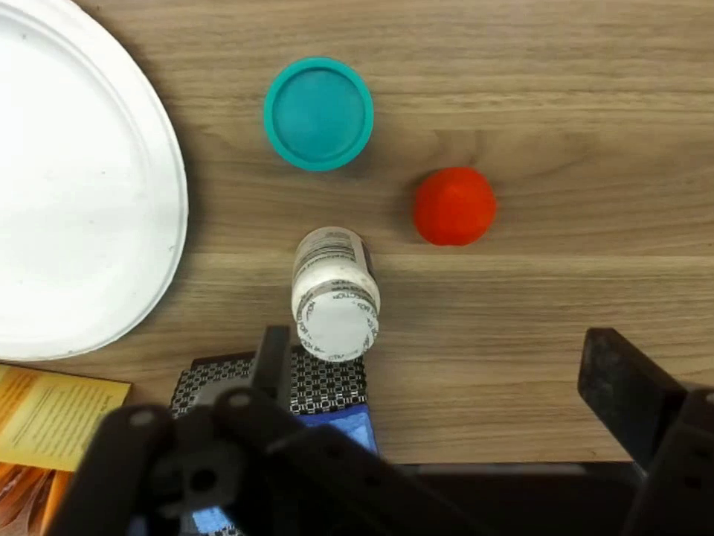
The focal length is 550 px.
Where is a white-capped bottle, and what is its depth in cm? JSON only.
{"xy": [337, 298], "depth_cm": 25.1}
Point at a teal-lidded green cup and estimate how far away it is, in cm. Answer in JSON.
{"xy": [318, 113], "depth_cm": 25.1}
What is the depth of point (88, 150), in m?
0.30
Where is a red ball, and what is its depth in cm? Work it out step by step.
Position in the image: (454, 205)
Endpoints: (412, 206), (496, 206)
Apparent size = 496 - 412 = 84 px
Real size ~ 4.4 cm
Depth = focal length * real size / apparent size = 550 * 4.4 / 84 = 28.8 cm
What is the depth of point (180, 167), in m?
0.29
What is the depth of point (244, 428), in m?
0.11
